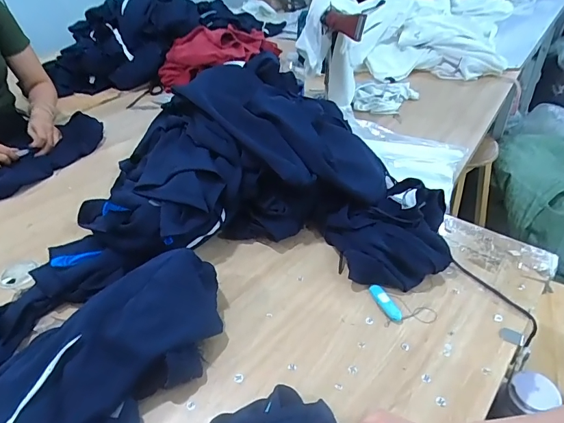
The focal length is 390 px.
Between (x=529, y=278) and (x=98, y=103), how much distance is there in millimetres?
1350

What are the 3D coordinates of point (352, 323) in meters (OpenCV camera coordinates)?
(0.101, 0.162, 0.570)

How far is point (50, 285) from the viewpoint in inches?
23.94

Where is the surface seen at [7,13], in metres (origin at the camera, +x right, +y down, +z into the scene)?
(-0.700, -0.505, 1.004)

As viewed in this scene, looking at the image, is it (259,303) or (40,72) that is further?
(40,72)

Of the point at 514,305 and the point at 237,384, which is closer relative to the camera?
the point at 237,384

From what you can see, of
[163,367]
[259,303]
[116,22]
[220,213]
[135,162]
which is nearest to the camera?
[163,367]

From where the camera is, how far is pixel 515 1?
1.840 meters

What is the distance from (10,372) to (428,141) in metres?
0.899

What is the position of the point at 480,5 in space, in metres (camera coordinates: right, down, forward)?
(0.874, -0.907, 1.731)

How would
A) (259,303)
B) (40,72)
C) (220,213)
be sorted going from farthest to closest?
(40,72), (220,213), (259,303)

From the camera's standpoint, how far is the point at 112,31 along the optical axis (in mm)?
1353

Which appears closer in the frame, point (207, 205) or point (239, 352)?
point (239, 352)

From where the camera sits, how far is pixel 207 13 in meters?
1.467

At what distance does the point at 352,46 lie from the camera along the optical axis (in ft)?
3.228

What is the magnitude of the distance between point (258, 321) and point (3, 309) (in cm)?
37.9

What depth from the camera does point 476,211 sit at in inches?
48.73

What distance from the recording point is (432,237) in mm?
612

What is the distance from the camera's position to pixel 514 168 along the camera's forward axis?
1.421m

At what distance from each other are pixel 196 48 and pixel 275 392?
3.802 ft

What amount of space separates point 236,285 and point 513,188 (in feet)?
3.827

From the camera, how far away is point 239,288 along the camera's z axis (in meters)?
0.631

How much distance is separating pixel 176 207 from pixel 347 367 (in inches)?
13.89
